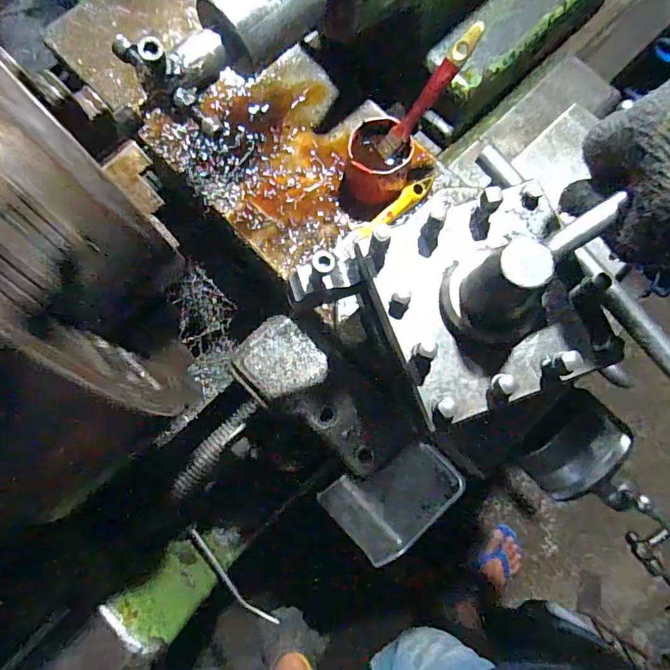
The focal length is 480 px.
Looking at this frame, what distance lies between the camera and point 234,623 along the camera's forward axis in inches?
47.56

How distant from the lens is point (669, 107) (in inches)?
8.70

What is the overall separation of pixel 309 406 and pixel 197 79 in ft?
1.060

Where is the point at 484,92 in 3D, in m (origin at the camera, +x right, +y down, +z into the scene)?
(0.178, -0.288, 0.565)

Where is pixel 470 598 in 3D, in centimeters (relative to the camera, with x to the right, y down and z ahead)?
(33.1, 64.3, 116.1)

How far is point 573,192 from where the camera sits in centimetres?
29.2

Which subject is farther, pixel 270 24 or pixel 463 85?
pixel 463 85

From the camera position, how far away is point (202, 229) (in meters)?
0.728

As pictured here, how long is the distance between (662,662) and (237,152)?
4.507 feet

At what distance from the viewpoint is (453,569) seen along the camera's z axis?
3.942ft

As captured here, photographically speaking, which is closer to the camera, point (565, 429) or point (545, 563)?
point (565, 429)

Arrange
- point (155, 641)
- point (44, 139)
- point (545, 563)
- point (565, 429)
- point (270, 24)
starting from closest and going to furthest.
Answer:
point (44, 139) → point (270, 24) → point (565, 429) → point (155, 641) → point (545, 563)

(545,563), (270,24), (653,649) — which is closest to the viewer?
(270,24)

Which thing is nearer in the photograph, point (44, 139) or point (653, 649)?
point (44, 139)

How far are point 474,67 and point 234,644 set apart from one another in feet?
4.379

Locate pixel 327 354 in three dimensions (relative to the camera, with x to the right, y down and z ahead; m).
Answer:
(-0.008, 0.021, 0.521)

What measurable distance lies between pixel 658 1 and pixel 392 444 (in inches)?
29.30

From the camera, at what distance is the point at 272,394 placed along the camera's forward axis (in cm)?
51.6

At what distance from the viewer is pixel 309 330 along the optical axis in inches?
20.70

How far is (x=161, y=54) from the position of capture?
0.345 meters

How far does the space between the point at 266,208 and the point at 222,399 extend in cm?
30.3

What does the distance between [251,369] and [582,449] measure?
34.6 centimetres

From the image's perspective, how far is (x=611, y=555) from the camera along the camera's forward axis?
1.269 meters
